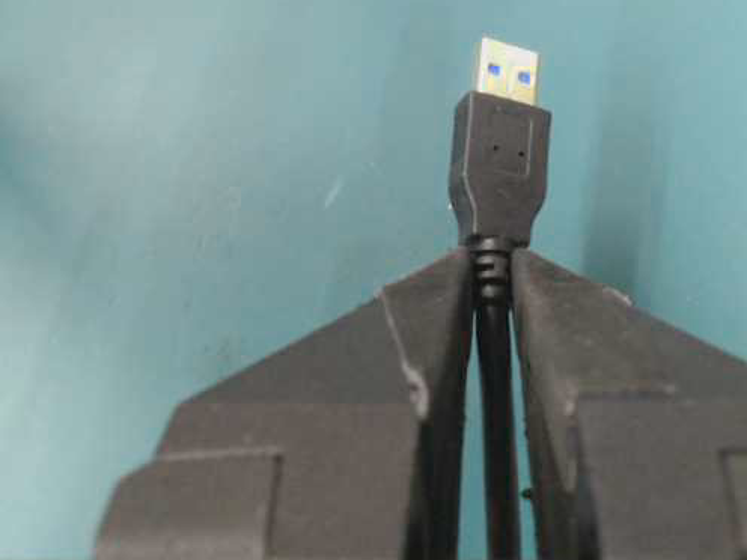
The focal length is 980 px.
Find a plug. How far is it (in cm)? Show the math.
Location: (500, 143)
Endpoints: (454, 140), (547, 146)
Apparent size = √((547 - 454)² + (146 - 140)²) = 93 px
Actual size ≈ 1.6 cm
Depth = focal length · actual size / apparent size = 980 · 1.6 / 93 = 16.9 cm
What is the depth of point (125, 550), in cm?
6.5
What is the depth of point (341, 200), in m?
0.208
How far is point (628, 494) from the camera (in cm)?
7.0
